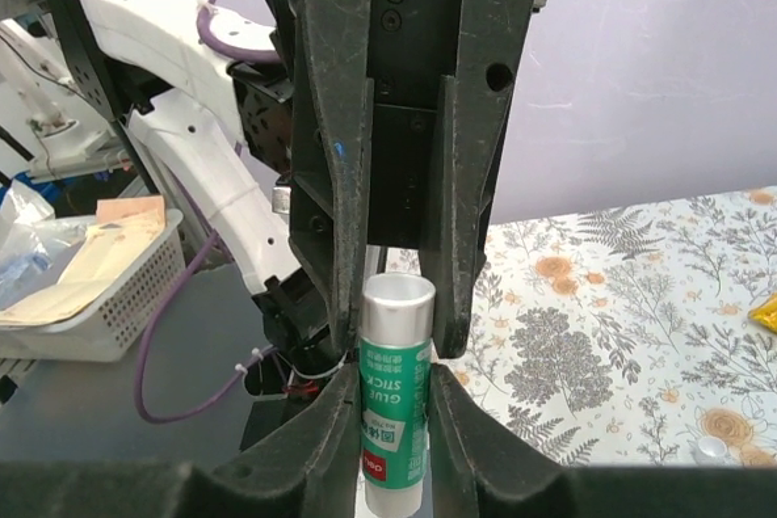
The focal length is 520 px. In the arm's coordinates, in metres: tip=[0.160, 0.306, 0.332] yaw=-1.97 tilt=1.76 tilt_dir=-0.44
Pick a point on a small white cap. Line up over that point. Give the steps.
Small white cap: pixel (397, 505)
Going straight down, the gripper lands at: (397, 374)
Error right in the picture ≈ -0.006 m
Error up in the picture ≈ -0.022 m
Picture right, in the arm's axes = (cos(yaw), sin(yaw)) = (cos(-1.97), sin(-1.97)) = (-0.389, -0.921)
Picture up, in the arm's axes = (-sin(yaw), cos(yaw)) = (0.921, -0.389)
Move = error right × picture right + error up × picture up = -0.006 × (-0.389, -0.921) + (-0.022) × (0.921, -0.389) = (-0.018, 0.014) m
Target = tip + move = (0.160, 0.306) + (-0.018, 0.014) = (0.142, 0.320) m
Length of the move = √((-0.018)² + 0.014²) = 0.023 m
Already lined up (within 0.02 m)? 0.023 ≥ 0.02, so no
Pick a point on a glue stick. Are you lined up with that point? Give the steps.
Glue stick: pixel (397, 315)
Going straight down, the gripper lands at: (397, 374)
Error right in the picture ≈ 0.007 m
Error up in the picture ≈ -0.010 m (measured in the arm's xy plane; from this camera angle, the point appears above the landing spot)
Picture right, in the arm's axes = (cos(yaw), sin(yaw)) = (cos(-1.97), sin(-1.97)) = (-0.389, -0.921)
Picture up, in the arm's axes = (-sin(yaw), cos(yaw)) = (0.921, -0.389)
Move = error right × picture right + error up × picture up = 0.007 × (-0.389, -0.921) + (-0.010) × (0.921, -0.389) = (-0.012, -0.003) m
Target = tip + move = (0.160, 0.306) + (-0.012, -0.003) = (0.148, 0.303) m
Length of the move = √((-0.012)² + (-0.003)²) = 0.012 m
Lined up (within 0.02 m)? 0.012 < 0.02, so yes
